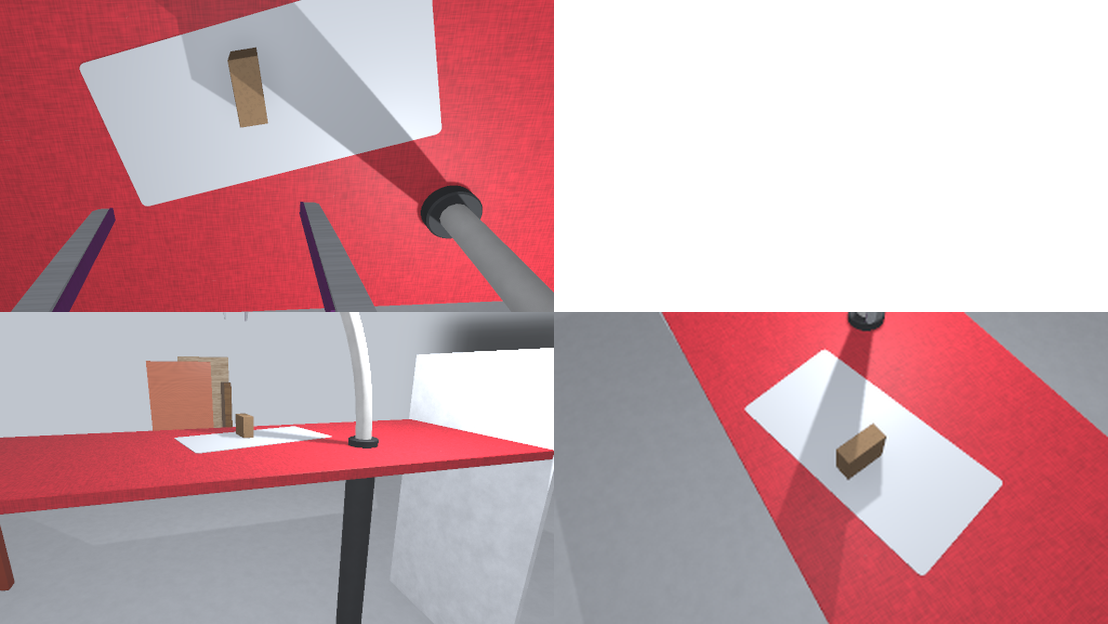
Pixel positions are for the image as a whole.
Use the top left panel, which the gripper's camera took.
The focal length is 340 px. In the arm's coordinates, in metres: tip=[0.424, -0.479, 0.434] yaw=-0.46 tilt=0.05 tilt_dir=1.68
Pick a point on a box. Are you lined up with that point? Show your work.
Box: at (247, 87)
Going straight down, the gripper lands at: (238, 49)
Error right in the picture ≈ 0.012 m
Error up in the picture ≈ -0.035 m
Picture right, in the arm's axes = (cos(yaw), sin(yaw)) = (cos(-0.46), sin(-0.46)) = (0.896, -0.444)
Picture up, in the arm's axes = (-sin(yaw), cos(yaw)) = (0.444, 0.896)
Move = error right · picture right + error up · picture up = 0.012 · (0.896, -0.444) + (-0.035) · (0.444, 0.896) = (-0.005, -0.037) m
Target = tip + move = (0.424, -0.479) + (-0.005, -0.037) = (0.419, -0.516) m
Distance to move = √((-0.005)² + (-0.037)²) = 0.037 m
Lined up (within 0.02 m)? 0.037 ≥ 0.02, so no
